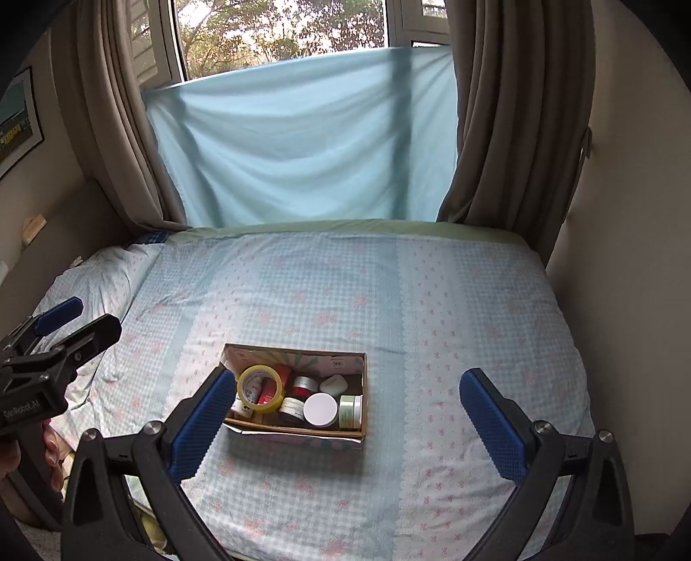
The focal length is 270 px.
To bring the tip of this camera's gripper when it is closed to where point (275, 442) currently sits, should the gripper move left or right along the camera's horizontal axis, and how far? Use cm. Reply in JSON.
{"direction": "left", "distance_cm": 15.1}

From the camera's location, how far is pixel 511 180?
28.37 inches

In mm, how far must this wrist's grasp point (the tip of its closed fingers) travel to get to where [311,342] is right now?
525

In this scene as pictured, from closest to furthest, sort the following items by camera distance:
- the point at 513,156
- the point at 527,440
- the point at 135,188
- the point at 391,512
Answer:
the point at 527,440, the point at 391,512, the point at 513,156, the point at 135,188

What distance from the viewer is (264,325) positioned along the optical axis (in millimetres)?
682

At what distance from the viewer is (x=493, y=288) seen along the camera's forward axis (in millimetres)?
689

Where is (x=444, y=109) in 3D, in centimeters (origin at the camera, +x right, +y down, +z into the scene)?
(35.8, -68.1, 74.2)

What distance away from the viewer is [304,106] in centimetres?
79.3

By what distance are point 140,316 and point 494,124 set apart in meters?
1.321

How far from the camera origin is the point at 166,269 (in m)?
0.870

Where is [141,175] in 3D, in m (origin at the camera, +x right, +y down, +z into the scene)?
(-0.840, -0.493, 0.759)

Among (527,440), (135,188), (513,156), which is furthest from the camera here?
(135,188)

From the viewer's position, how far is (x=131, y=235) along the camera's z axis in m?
0.969

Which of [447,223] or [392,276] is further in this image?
[447,223]

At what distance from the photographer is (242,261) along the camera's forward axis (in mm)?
849

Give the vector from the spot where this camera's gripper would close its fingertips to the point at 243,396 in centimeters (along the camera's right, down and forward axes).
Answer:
(-20.7, 16.6, 34.6)

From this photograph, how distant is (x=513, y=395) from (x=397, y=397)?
281 mm

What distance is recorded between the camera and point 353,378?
570 mm

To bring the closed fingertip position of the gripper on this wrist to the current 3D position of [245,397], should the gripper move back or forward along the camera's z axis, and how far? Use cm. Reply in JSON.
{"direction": "forward", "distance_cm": 34.5}

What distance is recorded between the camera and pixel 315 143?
90.9 cm

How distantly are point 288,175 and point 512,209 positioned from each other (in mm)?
915

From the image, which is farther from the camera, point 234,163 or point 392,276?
point 234,163

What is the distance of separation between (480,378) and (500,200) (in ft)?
3.077

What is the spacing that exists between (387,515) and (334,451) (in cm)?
17.7

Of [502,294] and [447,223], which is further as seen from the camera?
[447,223]

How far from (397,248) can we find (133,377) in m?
0.932

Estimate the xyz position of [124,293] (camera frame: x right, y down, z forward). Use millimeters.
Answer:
(-846, -10, 745)
